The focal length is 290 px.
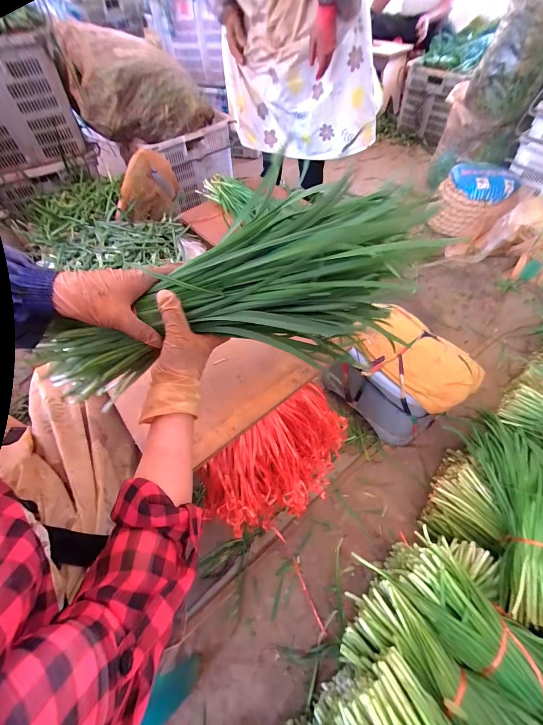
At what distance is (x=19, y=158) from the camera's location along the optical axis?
1002 millimetres

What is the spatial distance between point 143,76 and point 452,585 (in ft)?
5.428

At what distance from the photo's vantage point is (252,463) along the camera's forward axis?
47.4cm

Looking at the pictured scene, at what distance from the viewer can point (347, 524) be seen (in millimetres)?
714

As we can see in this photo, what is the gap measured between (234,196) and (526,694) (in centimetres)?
123.0

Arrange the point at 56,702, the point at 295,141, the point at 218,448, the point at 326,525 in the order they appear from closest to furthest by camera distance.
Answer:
1. the point at 56,702
2. the point at 218,448
3. the point at 326,525
4. the point at 295,141

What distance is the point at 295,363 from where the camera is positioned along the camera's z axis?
497 mm

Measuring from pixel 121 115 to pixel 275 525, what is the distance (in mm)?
1438

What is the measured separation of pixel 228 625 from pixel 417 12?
309.3 centimetres

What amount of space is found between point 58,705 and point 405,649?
0.449m

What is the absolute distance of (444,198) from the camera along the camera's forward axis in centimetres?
121.1

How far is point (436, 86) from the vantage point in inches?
60.46

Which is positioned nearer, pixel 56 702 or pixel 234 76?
pixel 56 702

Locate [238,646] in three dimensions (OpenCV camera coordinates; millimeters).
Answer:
(-69, 588, 596)

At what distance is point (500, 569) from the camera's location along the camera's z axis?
21.35 inches

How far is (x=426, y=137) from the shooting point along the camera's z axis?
169.5cm

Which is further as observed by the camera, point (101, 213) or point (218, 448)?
point (101, 213)

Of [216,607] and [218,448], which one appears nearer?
[218,448]

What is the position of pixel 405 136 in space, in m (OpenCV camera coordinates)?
(0.801, -1.347, 1.718)

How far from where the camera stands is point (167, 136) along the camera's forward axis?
3.686 feet

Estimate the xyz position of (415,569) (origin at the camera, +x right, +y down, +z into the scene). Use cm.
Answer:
(22.9, 32.8, 45.6)

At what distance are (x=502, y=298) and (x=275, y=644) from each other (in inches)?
51.56

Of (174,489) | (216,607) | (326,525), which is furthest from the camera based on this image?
(326,525)
